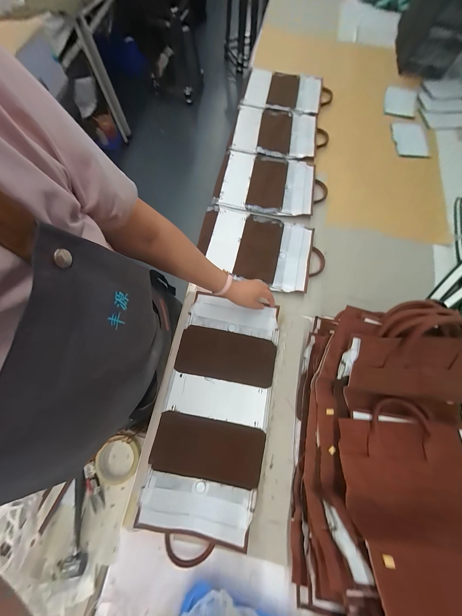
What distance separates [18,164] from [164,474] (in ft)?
1.822

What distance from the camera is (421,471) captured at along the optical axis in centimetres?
38.6

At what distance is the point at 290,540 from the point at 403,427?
0.325m

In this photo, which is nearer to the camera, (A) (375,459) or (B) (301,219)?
(A) (375,459)

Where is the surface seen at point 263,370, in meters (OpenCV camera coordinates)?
(0.084, 0.162, 0.539)

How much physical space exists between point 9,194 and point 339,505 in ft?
1.993

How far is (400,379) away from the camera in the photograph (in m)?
0.398

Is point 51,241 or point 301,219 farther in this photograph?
point 301,219

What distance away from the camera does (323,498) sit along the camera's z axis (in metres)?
0.399

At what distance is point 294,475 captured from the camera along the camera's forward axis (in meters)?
0.471

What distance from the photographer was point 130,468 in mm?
481

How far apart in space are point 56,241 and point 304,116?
3.679 feet

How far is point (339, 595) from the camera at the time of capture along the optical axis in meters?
0.304

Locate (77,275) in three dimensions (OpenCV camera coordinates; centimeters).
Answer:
(-12.9, -2.7, 17.8)

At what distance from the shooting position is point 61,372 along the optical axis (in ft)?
0.571

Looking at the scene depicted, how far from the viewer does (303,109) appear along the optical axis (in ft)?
2.825

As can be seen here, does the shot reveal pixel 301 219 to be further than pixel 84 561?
Yes

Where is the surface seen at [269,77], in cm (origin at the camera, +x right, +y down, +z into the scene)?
(17.5, -105.1, 99.2)

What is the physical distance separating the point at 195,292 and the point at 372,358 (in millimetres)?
441

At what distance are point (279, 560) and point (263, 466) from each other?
15.9 centimetres

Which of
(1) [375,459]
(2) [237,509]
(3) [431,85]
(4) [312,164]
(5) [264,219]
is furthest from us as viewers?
(3) [431,85]

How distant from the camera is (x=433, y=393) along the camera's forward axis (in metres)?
0.392

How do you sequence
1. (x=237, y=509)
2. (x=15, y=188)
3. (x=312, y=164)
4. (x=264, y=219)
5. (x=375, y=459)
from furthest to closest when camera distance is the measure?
1. (x=312, y=164)
2. (x=264, y=219)
3. (x=237, y=509)
4. (x=375, y=459)
5. (x=15, y=188)
